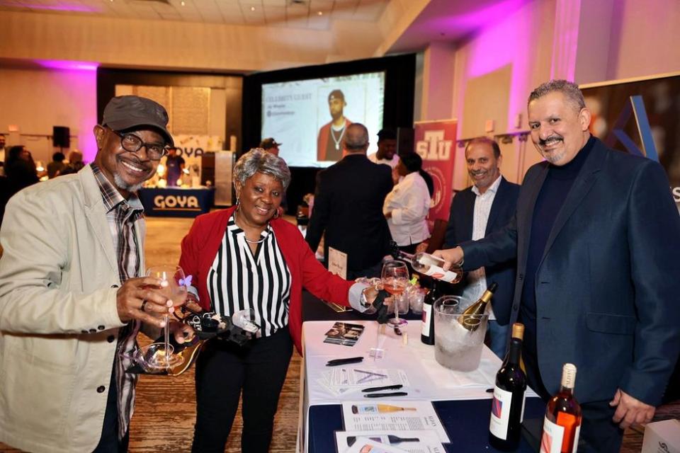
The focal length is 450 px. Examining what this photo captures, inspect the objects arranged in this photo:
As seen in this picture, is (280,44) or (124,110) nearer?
(124,110)

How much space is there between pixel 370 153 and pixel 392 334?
763cm

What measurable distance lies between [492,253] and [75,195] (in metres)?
1.68

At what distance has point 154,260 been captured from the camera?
684cm

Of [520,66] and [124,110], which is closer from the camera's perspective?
[124,110]

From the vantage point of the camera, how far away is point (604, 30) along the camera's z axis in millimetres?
3930

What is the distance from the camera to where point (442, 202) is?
6.82 metres

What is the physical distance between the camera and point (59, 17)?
11484 millimetres

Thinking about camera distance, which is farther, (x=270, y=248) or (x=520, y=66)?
(x=520, y=66)

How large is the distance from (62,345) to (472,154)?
7.82 ft

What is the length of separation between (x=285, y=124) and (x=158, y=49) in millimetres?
4004

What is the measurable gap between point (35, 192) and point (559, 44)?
4318 millimetres

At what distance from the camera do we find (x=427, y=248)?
3.84m

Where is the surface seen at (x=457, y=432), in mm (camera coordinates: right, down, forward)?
(318, 555, 1216)

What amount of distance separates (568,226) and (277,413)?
85.0 inches

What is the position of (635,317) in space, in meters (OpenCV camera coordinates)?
(0.98, 0.30, 1.50)

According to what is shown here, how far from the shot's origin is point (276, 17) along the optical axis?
10.8 metres

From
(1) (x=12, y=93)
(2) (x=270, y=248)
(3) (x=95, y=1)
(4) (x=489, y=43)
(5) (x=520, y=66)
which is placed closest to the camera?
(2) (x=270, y=248)

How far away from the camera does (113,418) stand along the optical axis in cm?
142

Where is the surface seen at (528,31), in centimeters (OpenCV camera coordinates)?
(227, -235, 543)

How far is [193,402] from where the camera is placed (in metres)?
3.03

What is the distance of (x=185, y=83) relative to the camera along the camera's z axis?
41.9 ft

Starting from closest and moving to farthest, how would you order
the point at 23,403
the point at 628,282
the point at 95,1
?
1. the point at 23,403
2. the point at 628,282
3. the point at 95,1
